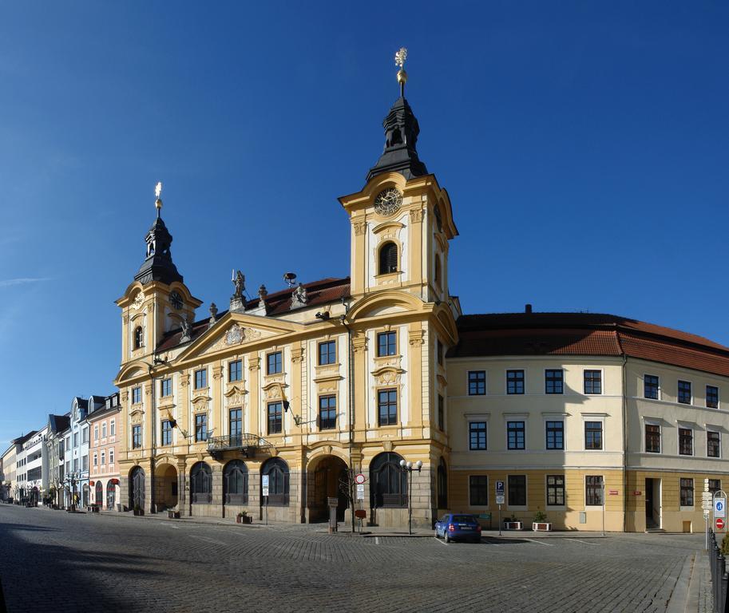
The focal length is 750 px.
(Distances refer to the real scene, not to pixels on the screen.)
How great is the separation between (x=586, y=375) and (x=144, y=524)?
88.9 ft

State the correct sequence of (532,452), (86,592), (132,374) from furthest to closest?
(132,374) > (532,452) > (86,592)

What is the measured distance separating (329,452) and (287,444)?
3.54 m

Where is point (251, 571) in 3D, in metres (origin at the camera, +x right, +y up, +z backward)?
(-2.95, -6.88, -19.45)

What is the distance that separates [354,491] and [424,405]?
6.36 metres

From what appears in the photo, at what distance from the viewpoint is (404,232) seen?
147 ft

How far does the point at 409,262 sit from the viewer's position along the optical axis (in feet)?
145

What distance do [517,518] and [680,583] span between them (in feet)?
80.7

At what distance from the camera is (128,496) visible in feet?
200

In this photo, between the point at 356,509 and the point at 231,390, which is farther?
the point at 231,390

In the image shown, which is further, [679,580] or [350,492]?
[350,492]

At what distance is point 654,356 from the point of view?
4547cm

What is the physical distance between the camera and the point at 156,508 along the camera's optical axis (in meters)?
57.6

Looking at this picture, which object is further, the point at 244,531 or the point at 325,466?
the point at 325,466

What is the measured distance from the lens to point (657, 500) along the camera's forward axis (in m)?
44.3

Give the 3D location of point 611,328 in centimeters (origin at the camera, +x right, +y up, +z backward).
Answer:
(1524, -136, -4622)

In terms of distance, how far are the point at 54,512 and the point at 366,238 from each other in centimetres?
3989

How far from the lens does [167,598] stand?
14453 mm

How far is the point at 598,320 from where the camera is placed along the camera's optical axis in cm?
4975

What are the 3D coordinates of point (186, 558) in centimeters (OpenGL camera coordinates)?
(-530, -750, -2227)

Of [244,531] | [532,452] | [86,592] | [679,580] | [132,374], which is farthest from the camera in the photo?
[132,374]

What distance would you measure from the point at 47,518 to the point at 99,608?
38.3m

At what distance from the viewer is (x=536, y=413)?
145 feet
